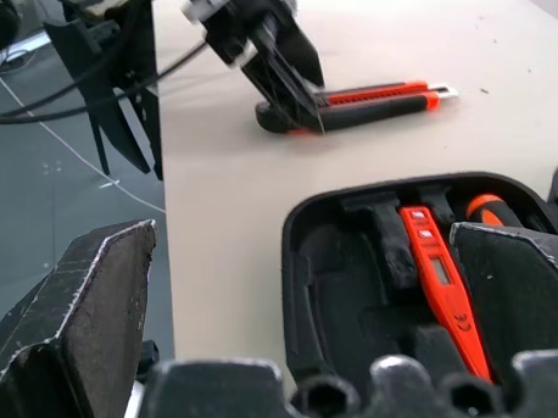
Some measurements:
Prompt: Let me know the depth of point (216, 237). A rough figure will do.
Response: 30 cm.

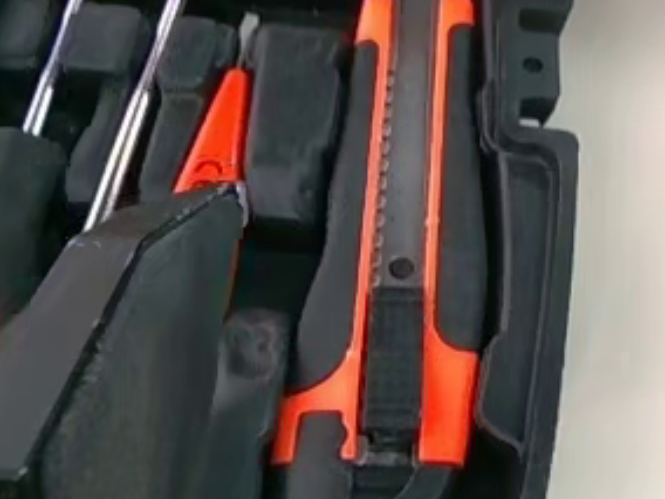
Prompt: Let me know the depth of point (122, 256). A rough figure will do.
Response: 8 cm.

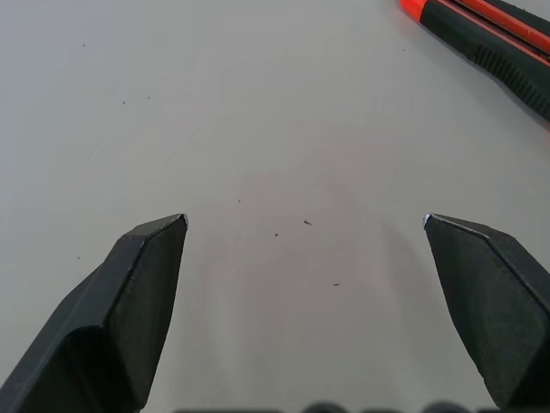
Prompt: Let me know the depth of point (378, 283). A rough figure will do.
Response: 13 cm.

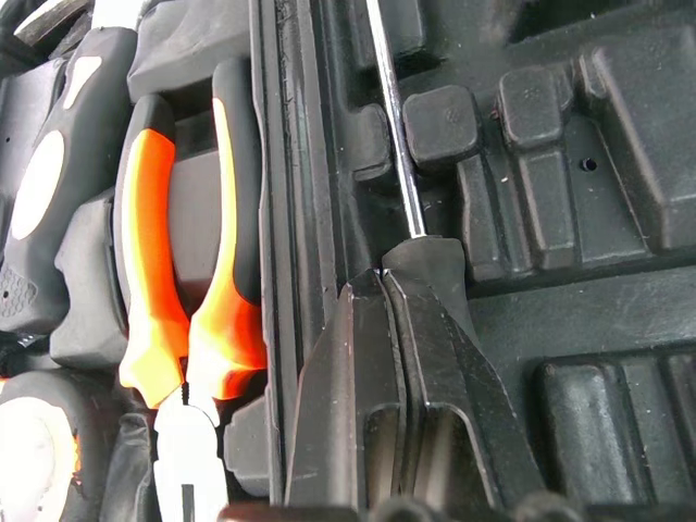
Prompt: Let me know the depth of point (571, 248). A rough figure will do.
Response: 9 cm.

